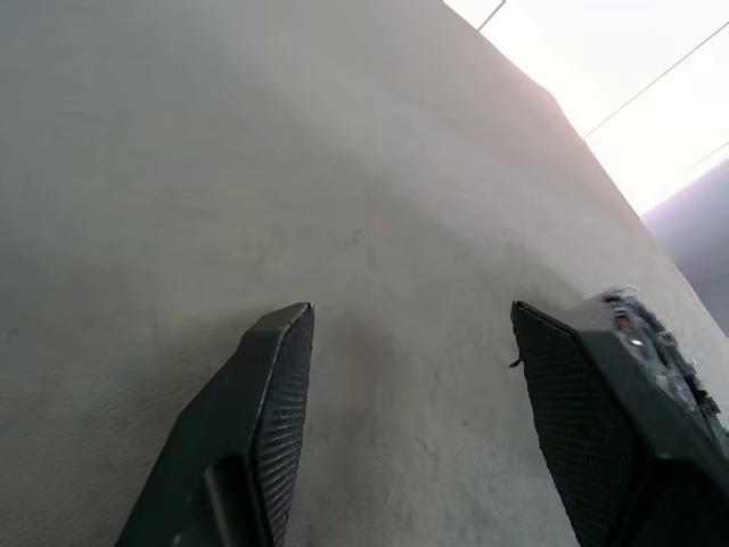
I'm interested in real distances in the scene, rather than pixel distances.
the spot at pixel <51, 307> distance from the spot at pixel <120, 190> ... 3.4cm
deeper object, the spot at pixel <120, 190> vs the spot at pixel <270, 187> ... the spot at pixel <270, 187>
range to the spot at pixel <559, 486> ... 8.2cm
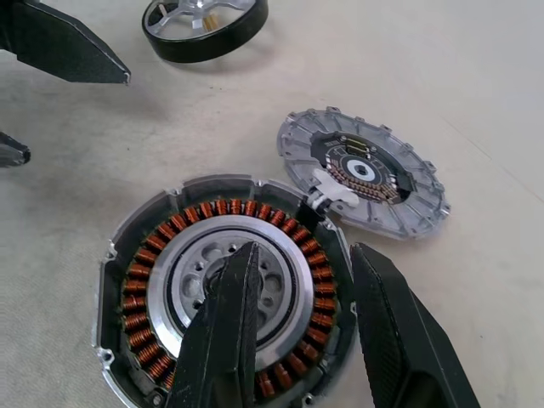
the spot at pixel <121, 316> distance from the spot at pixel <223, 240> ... 4.1cm
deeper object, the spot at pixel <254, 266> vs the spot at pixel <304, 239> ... the spot at pixel <304, 239>
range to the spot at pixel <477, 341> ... 13.5cm
